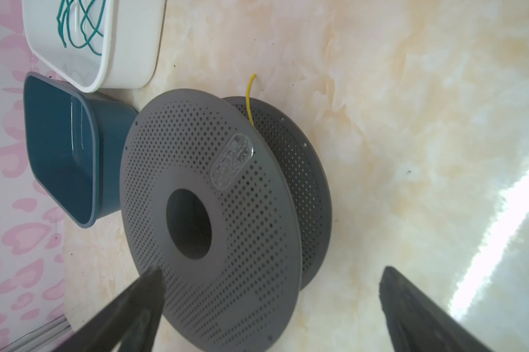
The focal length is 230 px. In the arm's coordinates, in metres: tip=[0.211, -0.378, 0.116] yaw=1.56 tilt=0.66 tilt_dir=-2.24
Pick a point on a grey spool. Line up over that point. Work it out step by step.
Grey spool: at (176, 170)
Where the gripper would land: (303, 242)
Error right in the picture ≈ -0.105 m
Error up in the picture ≈ 0.030 m
Picture right, in the arm's axes = (cos(yaw), sin(yaw)) = (cos(1.56), sin(1.56)) = (0.011, 1.000)
Picture up, in the arm's axes = (-sin(yaw), cos(yaw)) = (-1.000, 0.011)
Move = error right · picture right + error up · picture up = -0.105 · (0.011, 1.000) + 0.030 · (-1.000, 0.011) = (-0.031, -0.105) m
New position = tip + move = (0.211, -0.378) + (-0.031, -0.105) = (0.180, -0.483) m
Length of the move = √((-0.031)² + (-0.105)²) = 0.109 m
Lined up already (within 0.02 m)? 0.109 ≥ 0.02, so no
